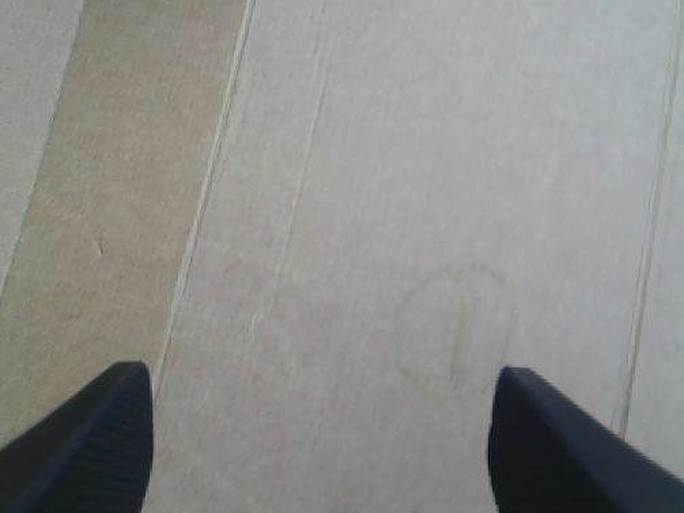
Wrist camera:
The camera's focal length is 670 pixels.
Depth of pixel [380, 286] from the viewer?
about 28.4 cm
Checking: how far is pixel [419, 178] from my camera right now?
about 29.1 cm
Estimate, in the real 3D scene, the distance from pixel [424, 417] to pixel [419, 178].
about 9.9 cm
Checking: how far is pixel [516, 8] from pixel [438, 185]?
about 8.7 cm
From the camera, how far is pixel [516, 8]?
about 29.8 cm
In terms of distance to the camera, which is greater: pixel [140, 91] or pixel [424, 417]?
pixel [140, 91]
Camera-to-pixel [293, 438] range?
about 27.7 cm
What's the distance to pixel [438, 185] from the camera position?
about 28.9 cm
